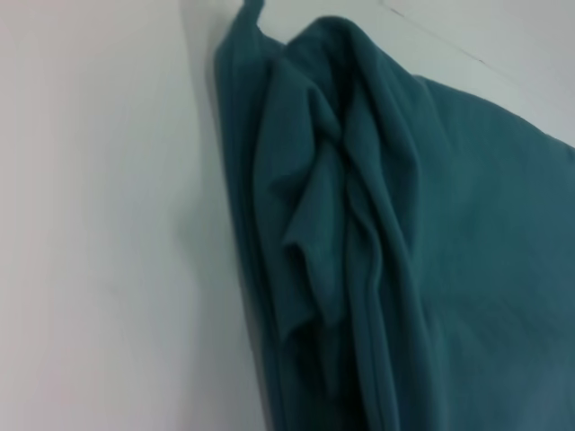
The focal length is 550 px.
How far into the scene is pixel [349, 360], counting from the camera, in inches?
About 7.8in from the camera.

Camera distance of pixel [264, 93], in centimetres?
The depth is 24.7cm.

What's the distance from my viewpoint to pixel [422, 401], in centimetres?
Around 20.0cm.

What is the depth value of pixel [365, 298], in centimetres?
20.3cm.

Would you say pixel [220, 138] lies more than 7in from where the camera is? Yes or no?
yes

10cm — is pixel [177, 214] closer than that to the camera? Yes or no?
no

